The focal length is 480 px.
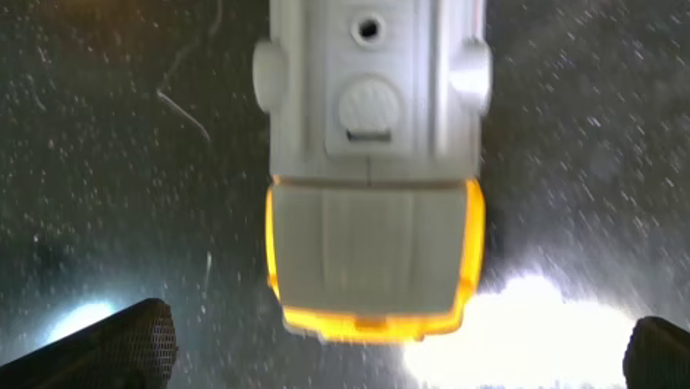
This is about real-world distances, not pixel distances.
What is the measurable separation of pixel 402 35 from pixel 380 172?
2.6 centimetres

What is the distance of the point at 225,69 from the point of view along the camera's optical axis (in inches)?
6.35

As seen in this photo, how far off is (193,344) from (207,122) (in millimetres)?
77

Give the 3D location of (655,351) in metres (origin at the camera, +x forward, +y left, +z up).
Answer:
(0.082, -0.056, -0.029)

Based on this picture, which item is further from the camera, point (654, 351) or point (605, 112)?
point (605, 112)

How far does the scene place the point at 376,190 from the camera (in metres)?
0.09

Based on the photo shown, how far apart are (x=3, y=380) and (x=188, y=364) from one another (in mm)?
110

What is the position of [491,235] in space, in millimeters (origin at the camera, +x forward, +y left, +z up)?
(159, -50, -14)

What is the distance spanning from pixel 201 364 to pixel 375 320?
0.09 m

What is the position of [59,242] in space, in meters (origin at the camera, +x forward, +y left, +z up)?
(0.172, 0.099, -0.017)

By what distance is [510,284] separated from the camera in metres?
0.16

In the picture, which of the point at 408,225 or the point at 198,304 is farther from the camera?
the point at 198,304

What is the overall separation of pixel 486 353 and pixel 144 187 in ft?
0.43

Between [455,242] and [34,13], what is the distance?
0.16 metres

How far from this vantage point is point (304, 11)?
9.1 cm

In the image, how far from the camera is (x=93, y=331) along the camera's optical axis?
83 mm

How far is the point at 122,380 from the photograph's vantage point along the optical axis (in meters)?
0.08

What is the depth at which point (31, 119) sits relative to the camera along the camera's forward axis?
0.17 m

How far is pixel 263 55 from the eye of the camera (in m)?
0.10

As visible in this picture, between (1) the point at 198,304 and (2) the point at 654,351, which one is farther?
(1) the point at 198,304

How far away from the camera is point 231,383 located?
0.17 metres
